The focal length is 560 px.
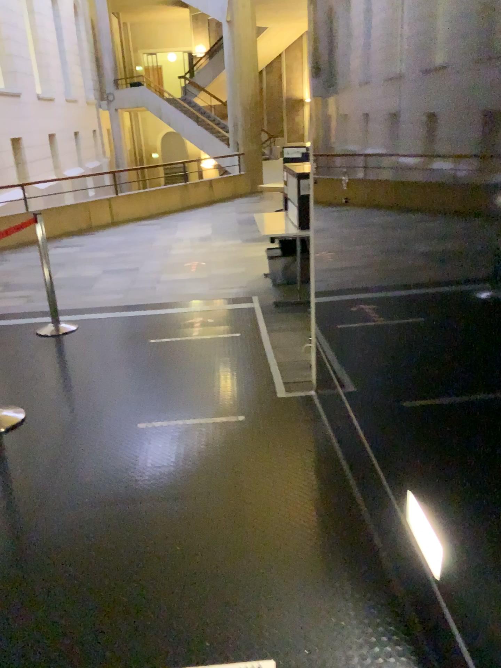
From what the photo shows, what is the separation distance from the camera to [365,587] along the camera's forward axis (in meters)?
1.83

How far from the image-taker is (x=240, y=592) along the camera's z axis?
183 centimetres

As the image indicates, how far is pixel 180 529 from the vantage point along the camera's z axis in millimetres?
2166

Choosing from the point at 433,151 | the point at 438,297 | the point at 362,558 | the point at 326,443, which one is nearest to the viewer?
the point at 433,151

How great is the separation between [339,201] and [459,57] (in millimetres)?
1139

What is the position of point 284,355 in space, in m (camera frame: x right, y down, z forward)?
(0.26, 0.21, 4.10)

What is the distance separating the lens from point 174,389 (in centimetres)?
350

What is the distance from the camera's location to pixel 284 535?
6.90ft

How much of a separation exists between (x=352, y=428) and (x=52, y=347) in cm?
285

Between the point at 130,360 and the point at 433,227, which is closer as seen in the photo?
the point at 433,227

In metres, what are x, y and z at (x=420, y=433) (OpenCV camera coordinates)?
(0.46, 0.29, 1.51)

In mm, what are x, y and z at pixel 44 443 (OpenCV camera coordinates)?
(-1059, 604, 2867)

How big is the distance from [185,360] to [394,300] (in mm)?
2472

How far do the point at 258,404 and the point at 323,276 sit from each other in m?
1.04

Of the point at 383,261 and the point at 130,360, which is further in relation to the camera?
the point at 130,360

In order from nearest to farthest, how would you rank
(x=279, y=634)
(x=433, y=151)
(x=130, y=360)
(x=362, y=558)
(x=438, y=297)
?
1. (x=433, y=151)
2. (x=438, y=297)
3. (x=279, y=634)
4. (x=362, y=558)
5. (x=130, y=360)

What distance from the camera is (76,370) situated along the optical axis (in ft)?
12.7

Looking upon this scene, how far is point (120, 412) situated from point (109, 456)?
1.69 feet

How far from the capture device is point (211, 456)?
269 cm

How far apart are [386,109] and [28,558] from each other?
1953mm

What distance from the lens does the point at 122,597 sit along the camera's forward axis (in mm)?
1841

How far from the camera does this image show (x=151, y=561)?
2.00 metres

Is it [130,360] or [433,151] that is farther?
[130,360]
